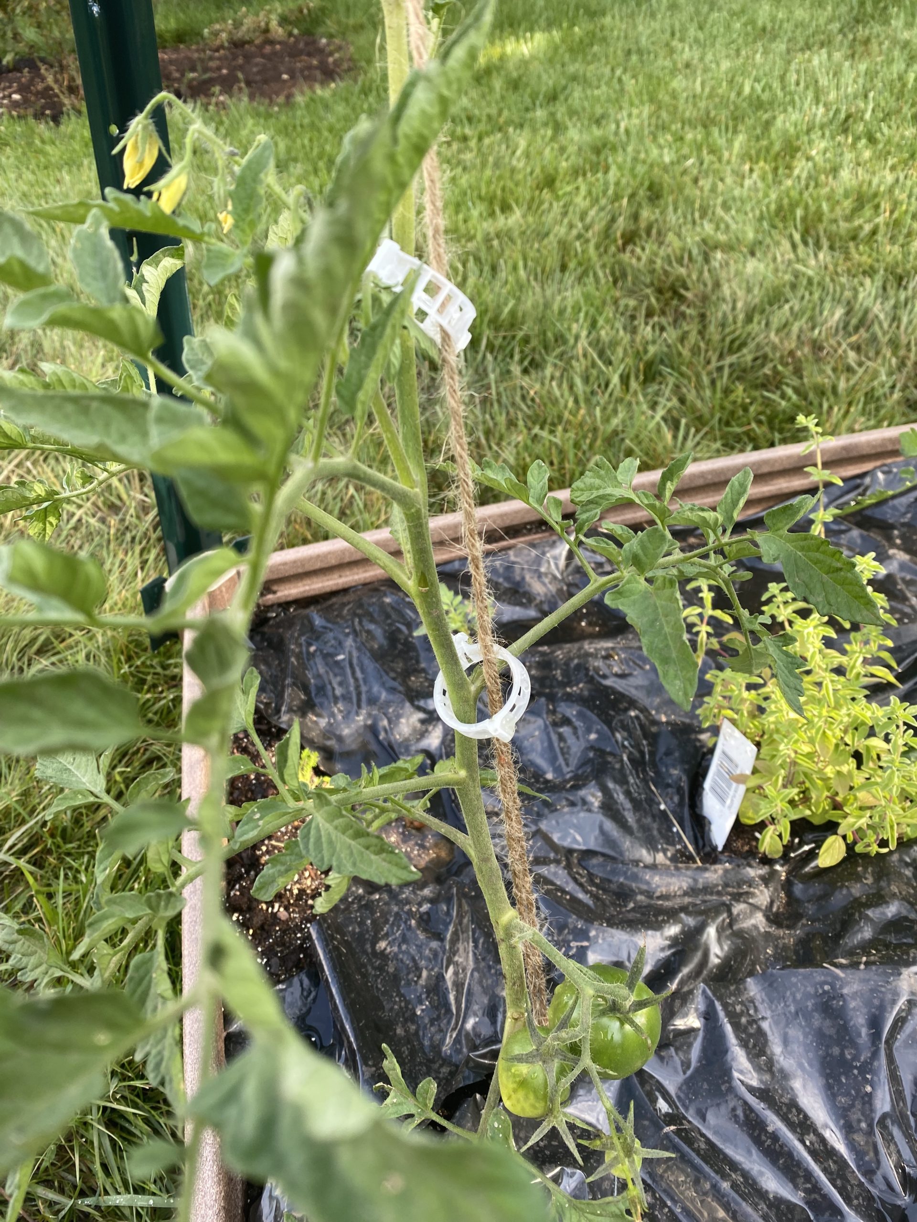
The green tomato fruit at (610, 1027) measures 4.4 centimetres across.
